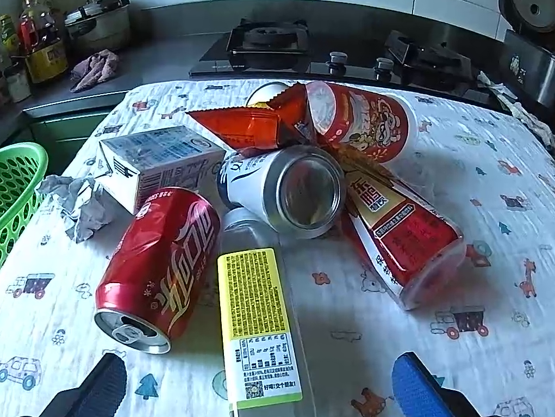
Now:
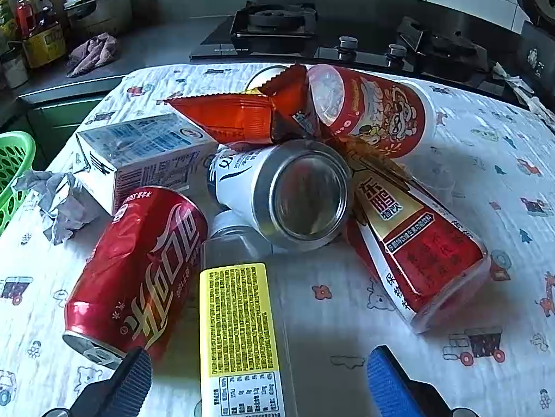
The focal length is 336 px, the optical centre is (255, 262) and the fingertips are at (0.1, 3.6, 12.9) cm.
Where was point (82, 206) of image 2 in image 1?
[103, 207]
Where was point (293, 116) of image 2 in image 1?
[294, 126]
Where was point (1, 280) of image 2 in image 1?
[23, 277]
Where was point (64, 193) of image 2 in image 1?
[87, 195]
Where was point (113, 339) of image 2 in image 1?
[145, 314]
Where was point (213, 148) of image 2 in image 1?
[220, 156]
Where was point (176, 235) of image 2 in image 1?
[195, 228]
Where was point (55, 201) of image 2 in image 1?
[77, 203]
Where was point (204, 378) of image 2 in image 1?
[226, 341]
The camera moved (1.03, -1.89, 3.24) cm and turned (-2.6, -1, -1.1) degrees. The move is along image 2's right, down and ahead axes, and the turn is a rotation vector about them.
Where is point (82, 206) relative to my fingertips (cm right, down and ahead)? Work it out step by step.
Match in image 1: (103, 207)
Lens distortion: too large to triangulate
Depth by eye ≈ 25.0 cm
Right of the camera ≈ -14.4 cm
Down from the camera ≈ -4.7 cm
From the fingertips = (right, down, depth) − fingertips = (-14.4, -4.7, 25.0) − (0.1, 3.6, 12.9) = (-14.5, -8.3, 12.1) cm
If I closed now, would that point be between the fingertips? no
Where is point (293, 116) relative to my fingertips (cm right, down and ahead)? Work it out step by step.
Match in image 1: (294, 126)
Lens distortion: too large to triangulate
Depth by eye ≈ 15.5 cm
Right of the camera ≈ 1.8 cm
Down from the camera ≈ -7.3 cm
From the fingertips = (right, down, depth) − fingertips = (1.8, -7.3, 15.5) − (0.1, 3.6, 12.9) = (1.7, -10.9, 2.6) cm
If I closed now, would that point be between the fingertips? no
